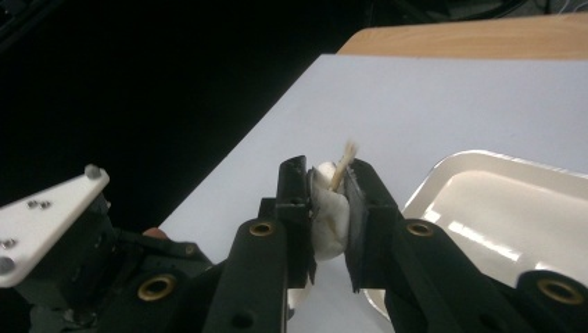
Prompt: Tell me the distance from the viewpoint to the marshmallow @ (327, 214). [inches]
Response: 3.6

Prompt: Check: pixel (340, 183) nearer than 9 inches to camera? Answer yes or no.
Response: Yes.

Prompt: Pixel (383, 43) and pixel (538, 192): which is further from the camera?
Response: pixel (383, 43)

Prompt: Between pixel (343, 103) and pixel (404, 154), which is at greater depth?
Response: pixel (343, 103)

Prompt: How far is it from the marshmallow @ (327, 214) over to pixel (538, 192)? [inches]
Response: 8.2

